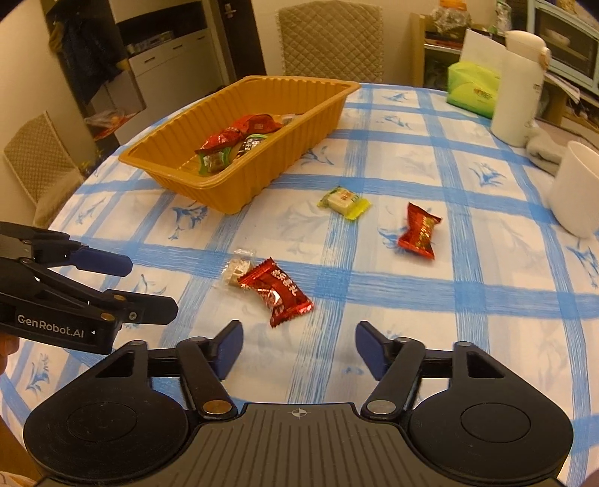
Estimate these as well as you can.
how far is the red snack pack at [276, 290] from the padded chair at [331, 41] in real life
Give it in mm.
Roughly 1125 millimeters in a straight line.
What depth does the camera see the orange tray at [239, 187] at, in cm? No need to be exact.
25 centimeters, roughly.
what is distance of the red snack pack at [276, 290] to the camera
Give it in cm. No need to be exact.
It's about 20 centimeters away.
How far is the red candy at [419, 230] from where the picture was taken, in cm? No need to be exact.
Close to 21 centimeters.
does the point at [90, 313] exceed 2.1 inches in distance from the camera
Yes.
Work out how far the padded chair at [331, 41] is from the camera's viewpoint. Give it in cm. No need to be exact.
Roughly 87 centimeters.
